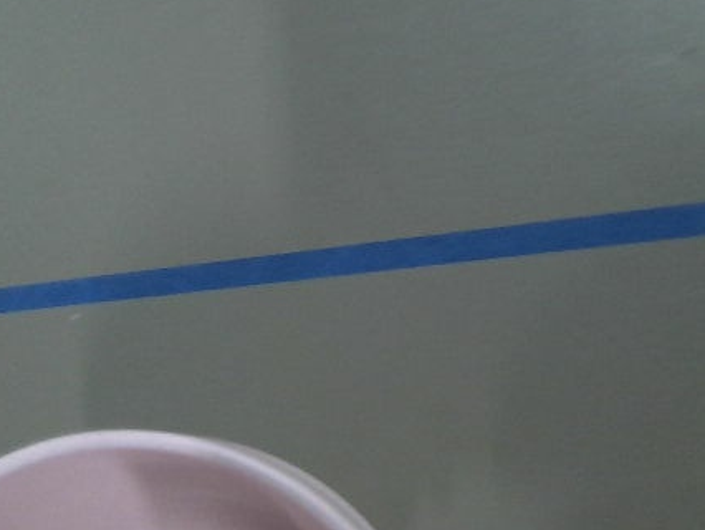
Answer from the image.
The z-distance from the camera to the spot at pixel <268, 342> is 254 mm.
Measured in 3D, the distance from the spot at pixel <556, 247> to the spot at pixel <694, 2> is 83 mm.
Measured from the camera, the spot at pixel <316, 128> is 256 mm away.
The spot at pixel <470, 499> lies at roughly 232 mm from the camera.
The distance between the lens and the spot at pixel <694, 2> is 228 mm.
